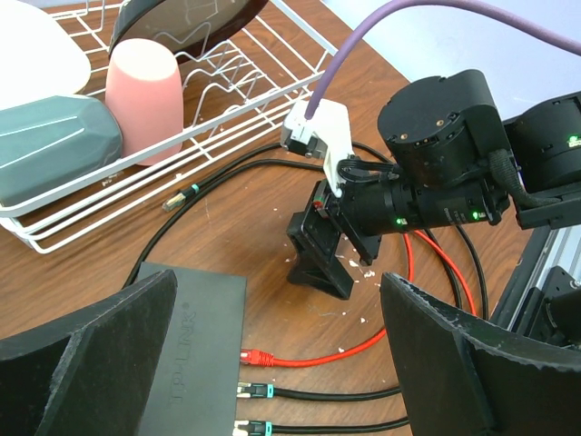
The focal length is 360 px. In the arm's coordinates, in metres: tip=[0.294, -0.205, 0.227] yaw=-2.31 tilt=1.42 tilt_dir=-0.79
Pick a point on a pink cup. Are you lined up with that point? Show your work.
Pink cup: pixel (143, 97)
Spot straight below the gripper: (213, 365)
Error right in the image ≈ -0.099 m
Error up in the image ≈ 0.201 m
Image right, in the arm's axes = (cos(yaw), sin(yaw)) = (cos(-2.31), sin(-2.31)) = (-0.674, -0.739)
Image up, in the arm's axes = (-sin(yaw), cos(yaw)) = (0.739, -0.674)
Move = error right · image right + error up · image up = -0.099 · (-0.674, -0.739) + 0.201 · (0.739, -0.674) = (0.215, -0.062) m
New position = tip + move = (0.294, -0.205) + (0.215, -0.062) = (0.509, -0.267) m
Length of the move = √(0.215² + (-0.062)²) = 0.224 m
Lined up (within 0.02 m)? 0.224 ≥ 0.02, so no
